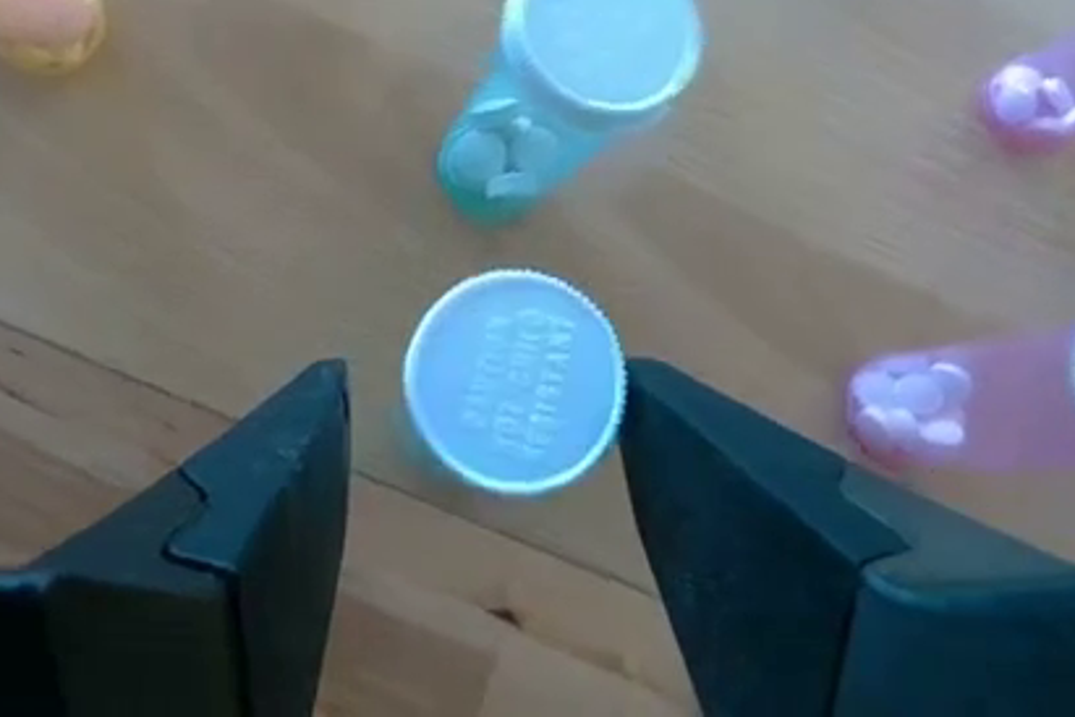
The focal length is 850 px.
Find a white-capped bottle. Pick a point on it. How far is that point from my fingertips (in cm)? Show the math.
Where the fingertips would meet: pixel (499, 391), depth ≈ 10.9 cm
White-capped bottle: pixel (516, 383), depth ≈ 9.6 cm
Ahead = object depth − fingertip depth = 9.6 − 10.9 = -1.3 cm
Right of the fingertips ≈ 0.1 cm
Down from the fingertips ≈ -0.3 cm
Distance = √(ahead² + right² + down²) = √((-1.3)² + 0.1² + (-0.3)²) = 1.3 cm
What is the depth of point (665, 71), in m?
0.113
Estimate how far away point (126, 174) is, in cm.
15.9
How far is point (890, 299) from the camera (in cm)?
18.3
